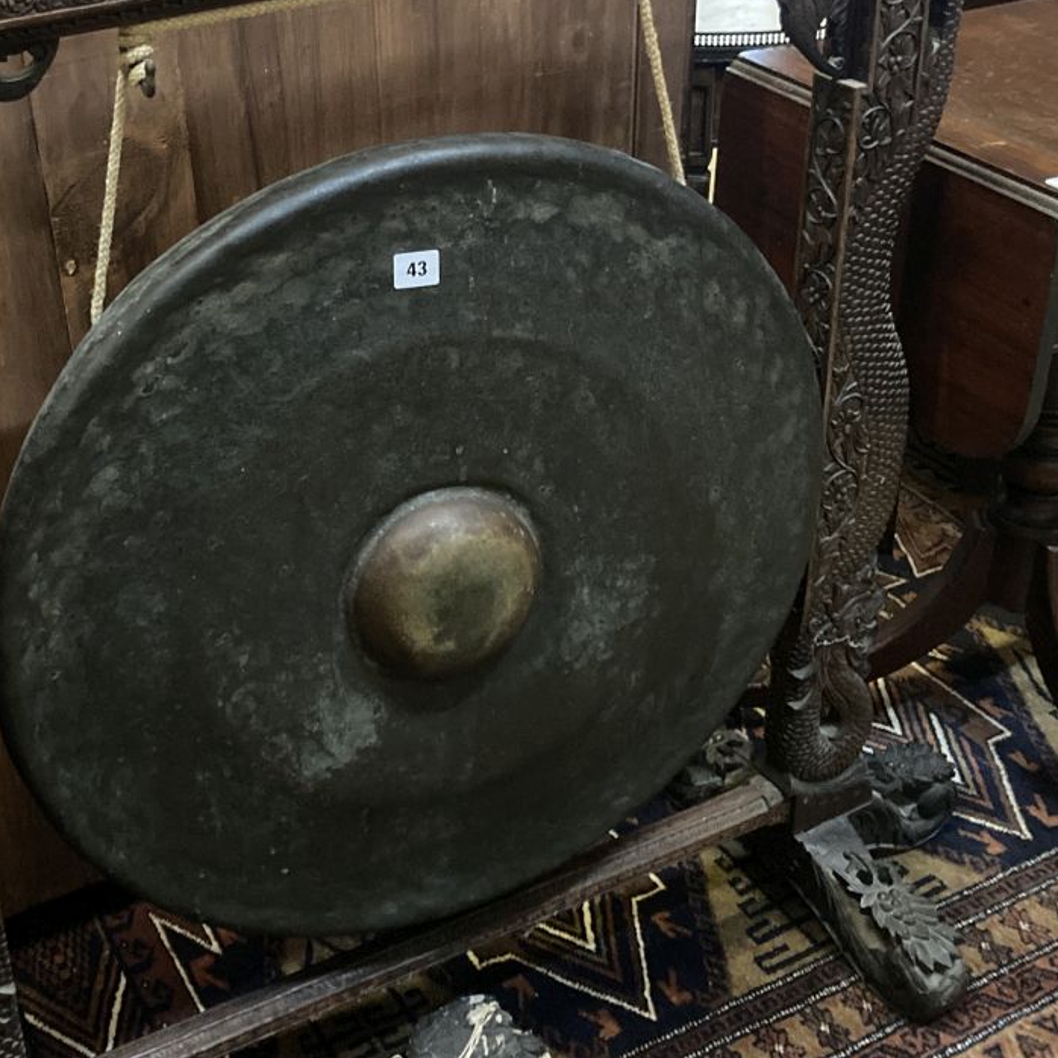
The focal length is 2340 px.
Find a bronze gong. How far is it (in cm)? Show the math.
Pixel: (400, 534)
Edges: (55, 819), (752, 249)
Apparent size = √((752 − 55)² + (819 − 249)²) = 900 px
True size ≈ 74.2 cm
Distance from the camera = focal length × true size ÷ apparent size = 2340 × 74.2 ÷ 900 = 192.9 cm
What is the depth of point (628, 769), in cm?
216.0
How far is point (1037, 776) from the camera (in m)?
2.59
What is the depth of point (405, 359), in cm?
186.5
